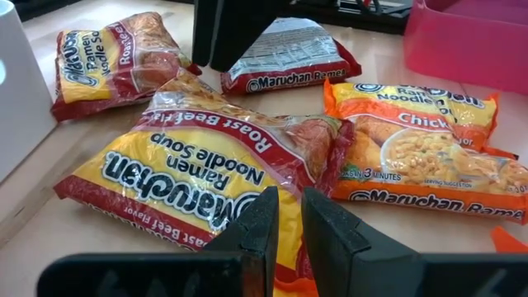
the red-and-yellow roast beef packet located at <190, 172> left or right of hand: left
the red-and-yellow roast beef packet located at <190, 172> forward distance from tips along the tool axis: 1.3 in
